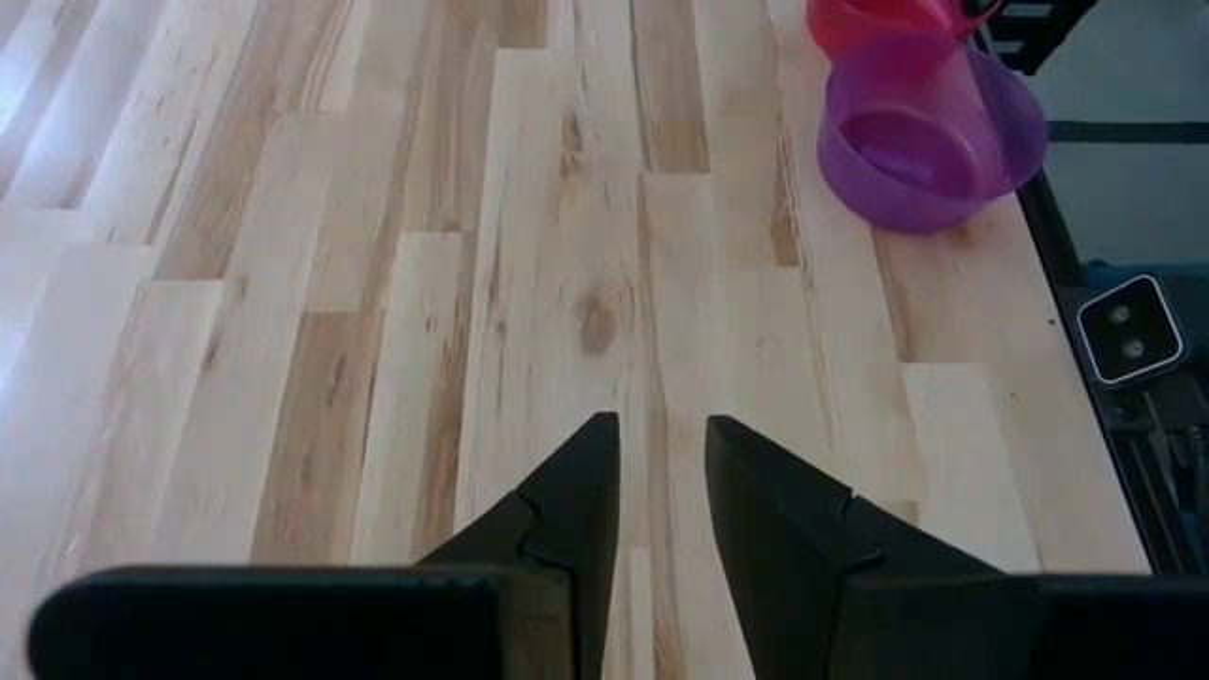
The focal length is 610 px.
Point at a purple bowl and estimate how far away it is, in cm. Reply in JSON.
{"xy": [934, 119], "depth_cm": 37.8}
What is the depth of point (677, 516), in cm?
28.1
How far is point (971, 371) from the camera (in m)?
0.316
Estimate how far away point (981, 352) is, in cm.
32.0
